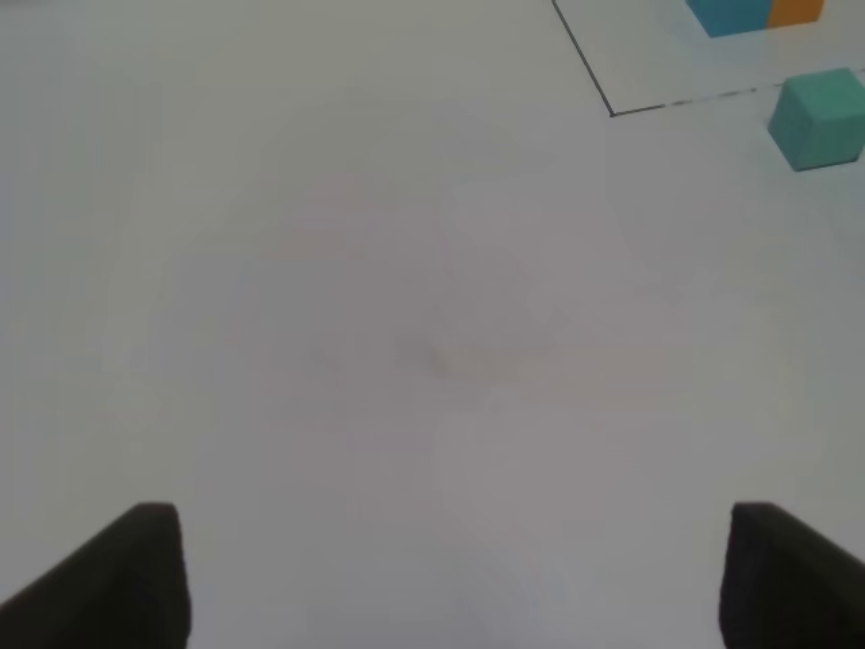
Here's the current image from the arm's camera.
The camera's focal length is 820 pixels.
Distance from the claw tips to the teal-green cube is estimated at 42.7 cm.
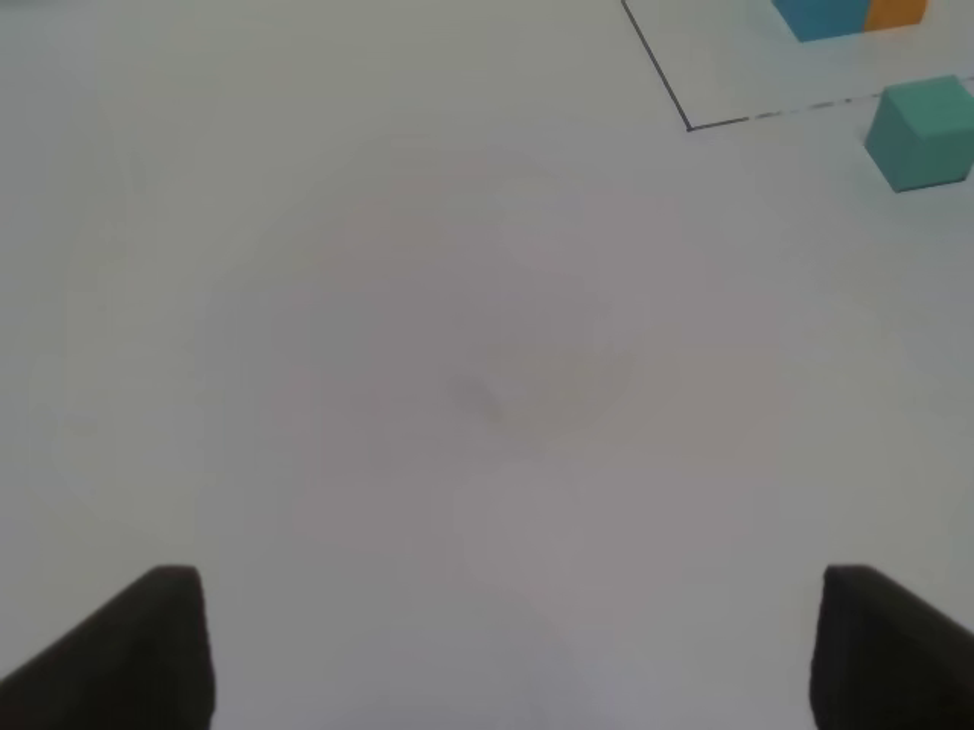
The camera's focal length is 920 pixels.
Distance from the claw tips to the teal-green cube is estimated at 42.8 cm.
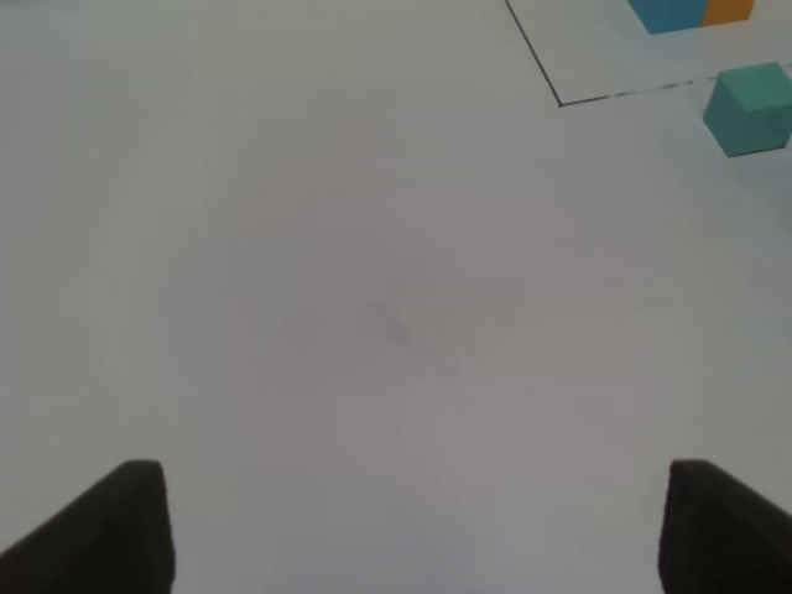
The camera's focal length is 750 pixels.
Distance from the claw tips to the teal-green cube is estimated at 42.7 cm.
